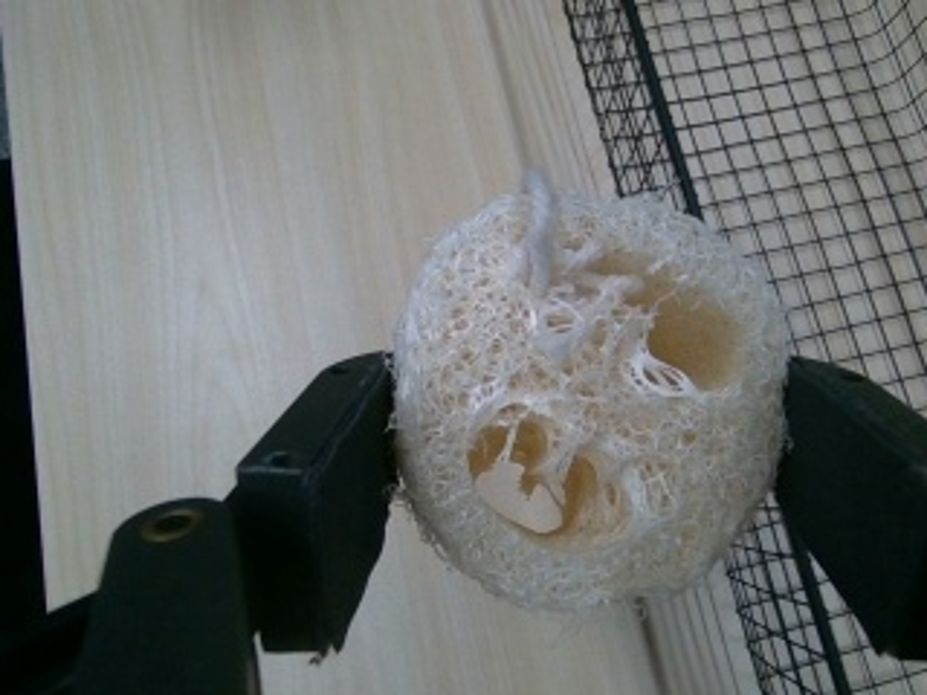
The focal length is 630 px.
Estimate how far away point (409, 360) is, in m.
0.089
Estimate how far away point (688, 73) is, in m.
0.285
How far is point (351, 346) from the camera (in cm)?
25.1
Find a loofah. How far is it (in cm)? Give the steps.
Pixel: (589, 357)
Edges: (573, 610), (600, 200)
Span in the image = sqrt((600 - 573)**2 + (610 - 200)**2) = 411 px
Physical span ~ 5.8 cm
Distance = focal length * physical span / span in the image = 630 * 5.8 / 411 = 8.9 cm
